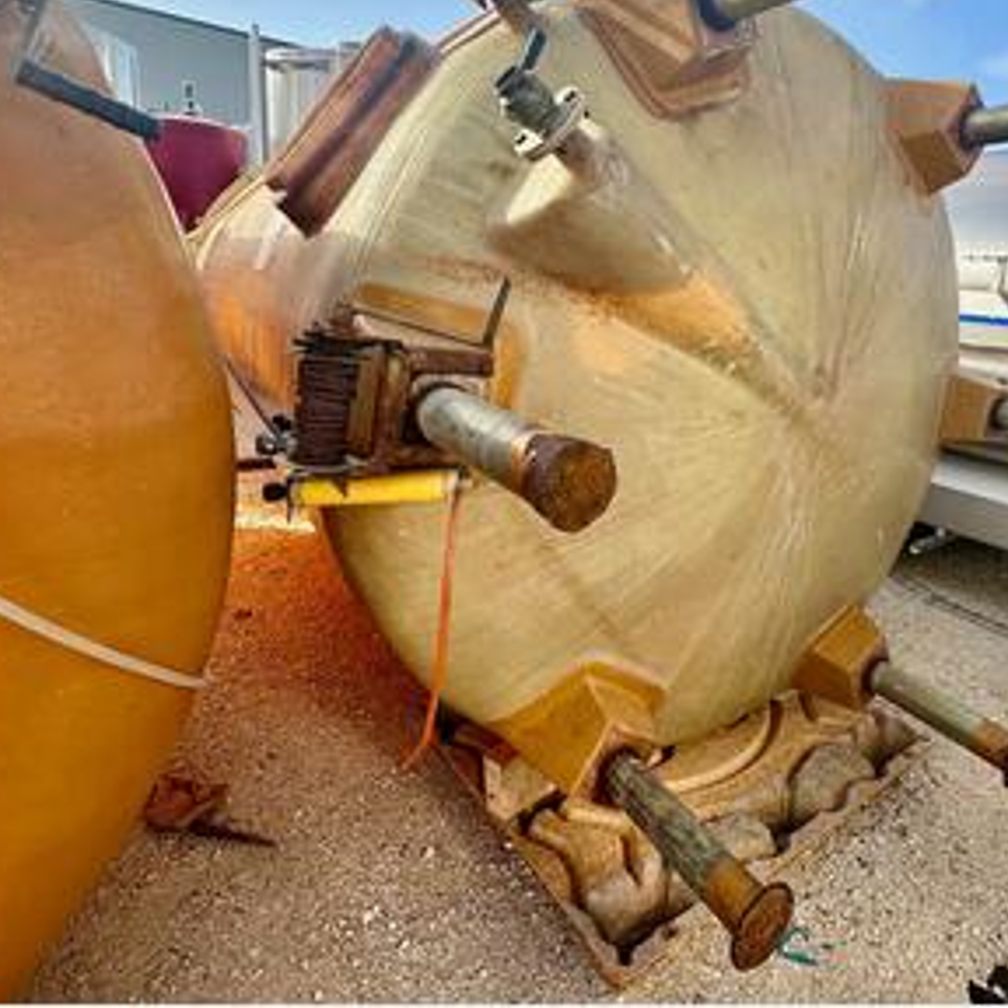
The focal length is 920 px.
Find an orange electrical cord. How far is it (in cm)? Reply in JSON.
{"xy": [442, 631], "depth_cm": 195.9}
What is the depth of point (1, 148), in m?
1.550
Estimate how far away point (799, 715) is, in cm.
279.0
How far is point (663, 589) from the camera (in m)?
2.126
